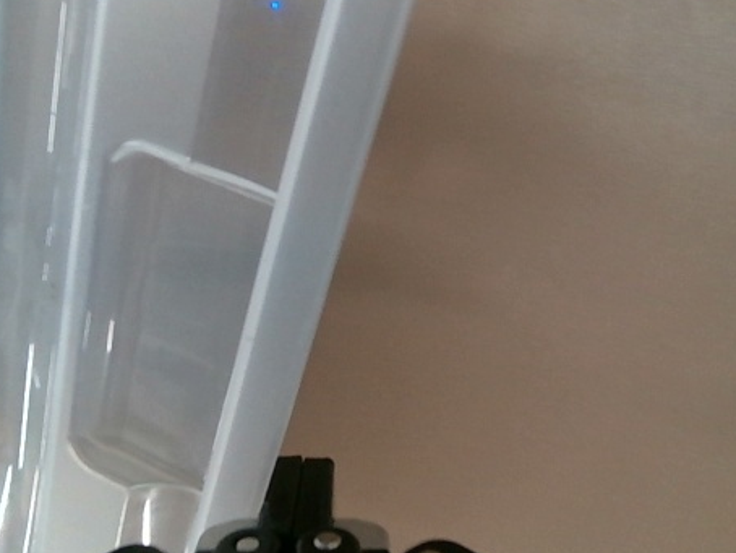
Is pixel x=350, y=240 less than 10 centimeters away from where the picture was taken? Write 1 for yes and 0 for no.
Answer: 0
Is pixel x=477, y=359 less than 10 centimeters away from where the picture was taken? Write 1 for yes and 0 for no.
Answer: 0
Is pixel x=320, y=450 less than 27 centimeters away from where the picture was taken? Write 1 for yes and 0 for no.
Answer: 0
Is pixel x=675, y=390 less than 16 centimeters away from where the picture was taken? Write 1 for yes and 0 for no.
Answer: 0
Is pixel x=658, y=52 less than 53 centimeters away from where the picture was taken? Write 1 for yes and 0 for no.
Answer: 1
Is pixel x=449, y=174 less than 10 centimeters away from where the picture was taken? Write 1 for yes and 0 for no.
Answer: 0
